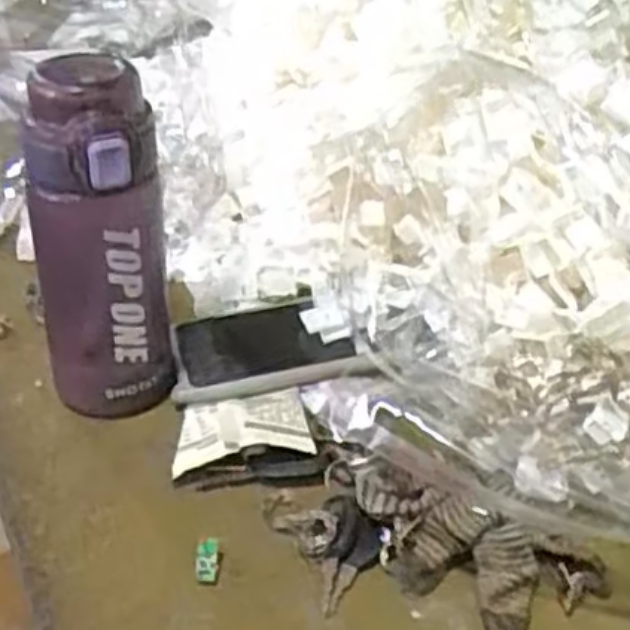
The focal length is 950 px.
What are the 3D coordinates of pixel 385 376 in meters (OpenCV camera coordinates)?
(0.043, 0.037, 0.579)

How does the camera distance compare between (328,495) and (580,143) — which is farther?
(580,143)

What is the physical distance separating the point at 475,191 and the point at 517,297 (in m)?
0.073

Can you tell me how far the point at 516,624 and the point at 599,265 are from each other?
248 millimetres

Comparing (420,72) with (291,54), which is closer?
(420,72)

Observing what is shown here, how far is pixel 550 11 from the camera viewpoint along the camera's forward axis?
2.345 ft

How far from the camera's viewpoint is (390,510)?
1.609ft

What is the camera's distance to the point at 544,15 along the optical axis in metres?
0.713

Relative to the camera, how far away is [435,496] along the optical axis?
0.489m

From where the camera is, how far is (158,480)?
52.2cm

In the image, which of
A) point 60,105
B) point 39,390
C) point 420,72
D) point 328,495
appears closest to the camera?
point 60,105

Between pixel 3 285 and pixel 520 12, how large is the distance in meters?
0.439

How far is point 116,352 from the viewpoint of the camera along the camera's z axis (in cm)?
54.0

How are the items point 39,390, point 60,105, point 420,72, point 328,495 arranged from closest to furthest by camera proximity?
point 60,105
point 328,495
point 39,390
point 420,72

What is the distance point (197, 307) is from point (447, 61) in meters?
0.233

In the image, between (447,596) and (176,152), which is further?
(176,152)

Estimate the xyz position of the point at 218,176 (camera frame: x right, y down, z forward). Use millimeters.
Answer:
(-73, -105, 716)

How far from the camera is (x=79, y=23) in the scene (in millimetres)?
670

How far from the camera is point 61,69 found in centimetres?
47.5

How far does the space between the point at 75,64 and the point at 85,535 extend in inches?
9.54

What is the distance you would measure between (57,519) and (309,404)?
0.160m

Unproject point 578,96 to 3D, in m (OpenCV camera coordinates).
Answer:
(0.178, -0.148, 0.636)

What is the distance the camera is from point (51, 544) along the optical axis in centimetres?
49.2
